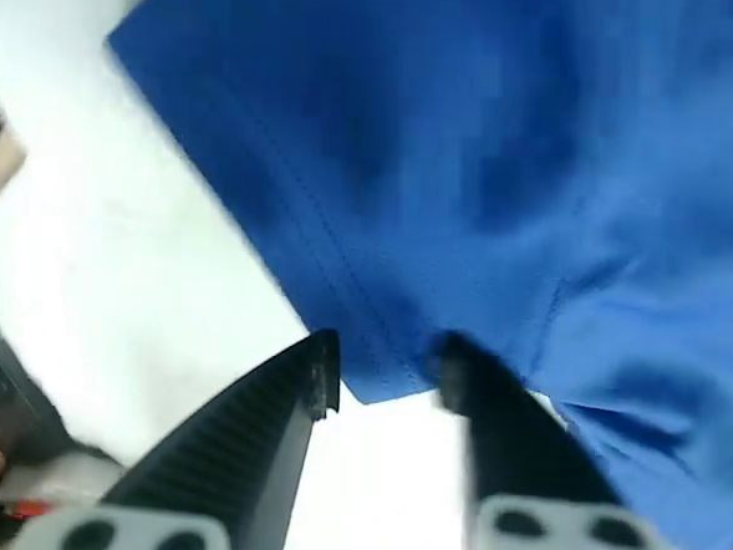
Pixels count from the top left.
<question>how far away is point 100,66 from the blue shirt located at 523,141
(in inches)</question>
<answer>4.2 inches</answer>
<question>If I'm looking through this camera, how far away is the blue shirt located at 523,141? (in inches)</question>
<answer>5.4 inches</answer>
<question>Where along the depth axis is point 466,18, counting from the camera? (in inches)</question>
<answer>4.9 inches</answer>
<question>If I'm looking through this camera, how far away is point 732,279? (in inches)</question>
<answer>5.9 inches</answer>
